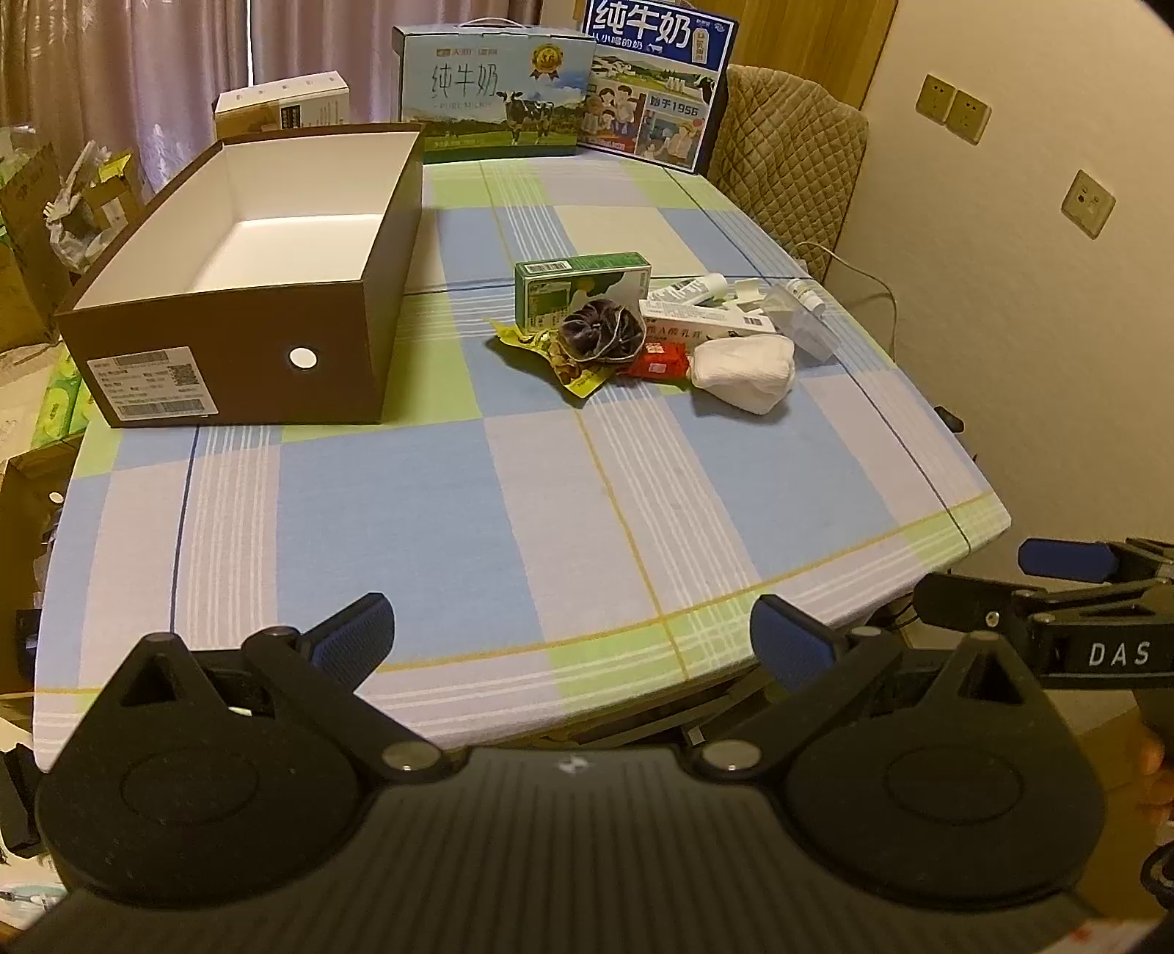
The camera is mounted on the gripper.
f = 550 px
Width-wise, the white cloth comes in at 6 cm.
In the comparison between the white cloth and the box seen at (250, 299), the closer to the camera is the box.
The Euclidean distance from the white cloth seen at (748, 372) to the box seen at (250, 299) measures 33 cm.
